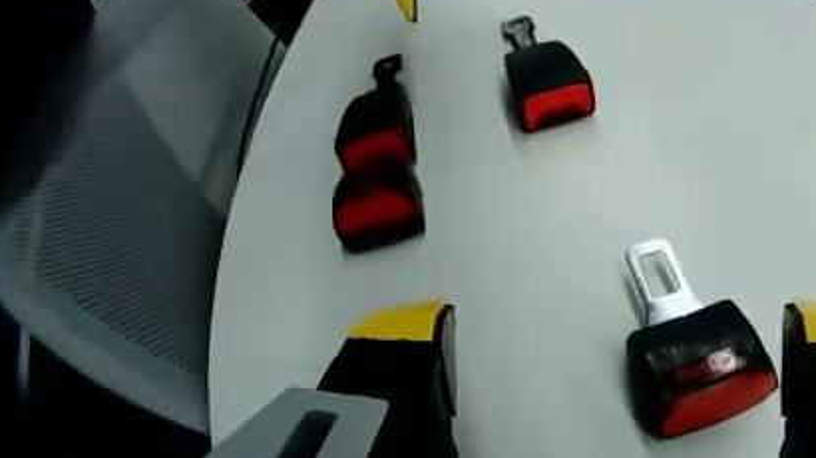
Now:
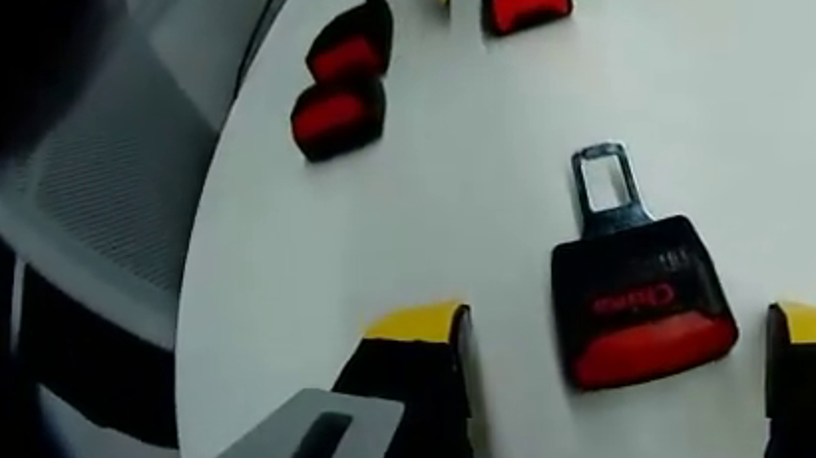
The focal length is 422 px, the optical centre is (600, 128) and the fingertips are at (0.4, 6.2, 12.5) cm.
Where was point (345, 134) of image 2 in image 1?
[389, 229]
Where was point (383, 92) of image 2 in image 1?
[417, 183]
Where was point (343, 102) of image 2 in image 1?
[385, 199]
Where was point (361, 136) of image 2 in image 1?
[405, 231]
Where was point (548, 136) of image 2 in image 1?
[593, 233]
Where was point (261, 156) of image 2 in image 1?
[283, 236]
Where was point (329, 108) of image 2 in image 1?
[371, 204]
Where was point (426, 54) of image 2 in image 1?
[455, 146]
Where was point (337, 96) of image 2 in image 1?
[377, 192]
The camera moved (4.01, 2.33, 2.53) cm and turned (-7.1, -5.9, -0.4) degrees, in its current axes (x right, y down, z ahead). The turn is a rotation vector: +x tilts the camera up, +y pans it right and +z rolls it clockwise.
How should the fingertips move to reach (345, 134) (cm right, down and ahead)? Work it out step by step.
In image 1: (389, 229)
Lens distortion: too large to triangulate
Estimated depth ≈ 18.6 cm
Right of the camera ≈ -13.0 cm
Down from the camera ≈ 0.3 cm
Offset = (right, down, depth) − fingertips = (-13.0, 0.3, 18.6) − (0.4, 6.2, 12.5) = (-13.4, -5.9, 6.1) cm
Between the fingers? no
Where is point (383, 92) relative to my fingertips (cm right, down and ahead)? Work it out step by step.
In image 1: (417, 183)
Lens distortion: too large to triangulate
Estimated depth ≈ 21.3 cm
Right of the camera ≈ -12.2 cm
Down from the camera ≈ -2.0 cm
Offset = (right, down, depth) − fingertips = (-12.2, -2.0, 21.3) − (0.4, 6.2, 12.5) = (-12.6, -8.2, 8.8) cm
Between the fingers? no
